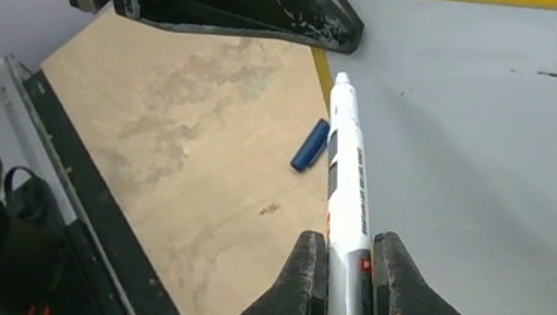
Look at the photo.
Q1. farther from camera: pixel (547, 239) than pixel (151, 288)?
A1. no

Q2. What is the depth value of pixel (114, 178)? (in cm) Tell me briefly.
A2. Looking through the camera, pixel (114, 178) is about 55.3 cm away.

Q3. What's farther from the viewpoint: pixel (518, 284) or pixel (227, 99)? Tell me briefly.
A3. Between pixel (518, 284) and pixel (227, 99), the more distant from the lens is pixel (227, 99).

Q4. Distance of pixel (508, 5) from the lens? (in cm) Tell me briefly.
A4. Looking through the camera, pixel (508, 5) is about 18.7 cm away.

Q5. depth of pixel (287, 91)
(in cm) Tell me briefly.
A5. From the lens, pixel (287, 91) is about 52.1 cm away.

